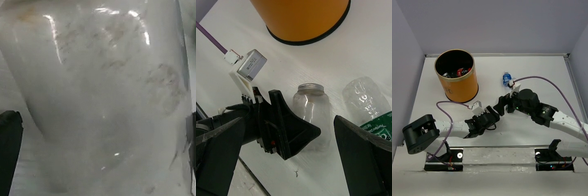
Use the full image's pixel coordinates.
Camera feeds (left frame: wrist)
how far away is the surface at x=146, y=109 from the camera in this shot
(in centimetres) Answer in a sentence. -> From where the picture was taken, the surface at x=146, y=109 is about 12 cm away.
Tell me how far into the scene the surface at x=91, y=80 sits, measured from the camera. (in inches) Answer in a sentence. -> The camera sees the surface at x=91, y=80 at a depth of 5 in.
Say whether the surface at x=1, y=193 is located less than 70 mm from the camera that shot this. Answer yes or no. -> no
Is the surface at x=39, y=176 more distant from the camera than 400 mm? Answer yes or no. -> no
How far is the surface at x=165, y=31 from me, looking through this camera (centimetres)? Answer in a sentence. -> The surface at x=165, y=31 lies at roughly 12 cm from the camera.
